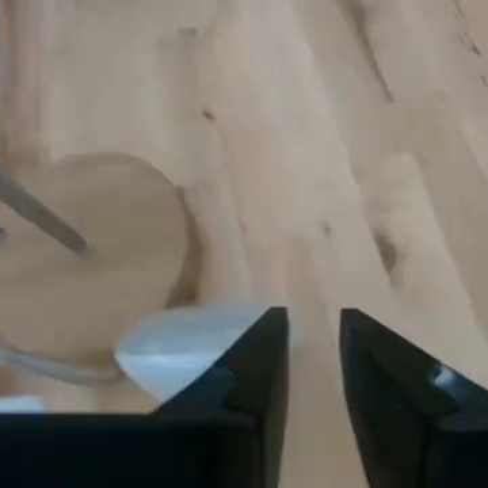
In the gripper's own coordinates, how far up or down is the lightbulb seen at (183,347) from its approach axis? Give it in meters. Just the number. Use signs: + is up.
-0.06
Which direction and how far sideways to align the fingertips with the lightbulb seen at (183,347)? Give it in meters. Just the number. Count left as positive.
+0.05
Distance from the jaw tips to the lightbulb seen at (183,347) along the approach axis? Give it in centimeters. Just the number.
7
